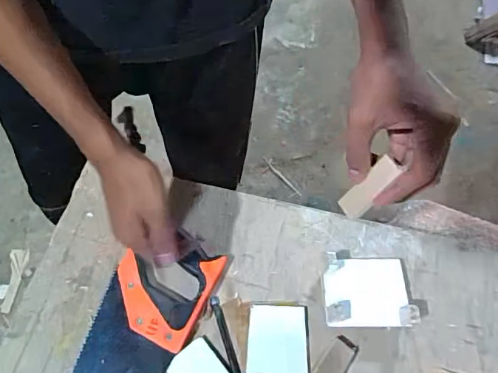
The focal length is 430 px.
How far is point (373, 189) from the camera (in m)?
0.392
